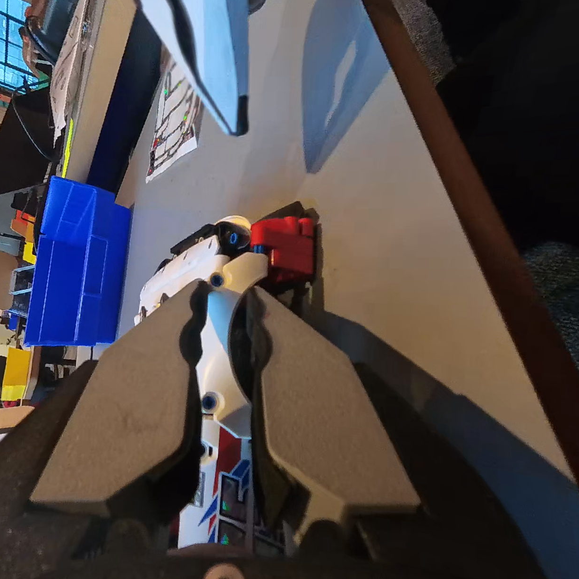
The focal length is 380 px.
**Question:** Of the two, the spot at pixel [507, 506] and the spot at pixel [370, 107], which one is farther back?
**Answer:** the spot at pixel [370, 107]

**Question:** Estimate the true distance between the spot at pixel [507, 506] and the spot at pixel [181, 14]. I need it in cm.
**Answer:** 19.8 centimetres

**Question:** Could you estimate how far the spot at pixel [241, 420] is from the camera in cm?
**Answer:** 13.9 centimetres

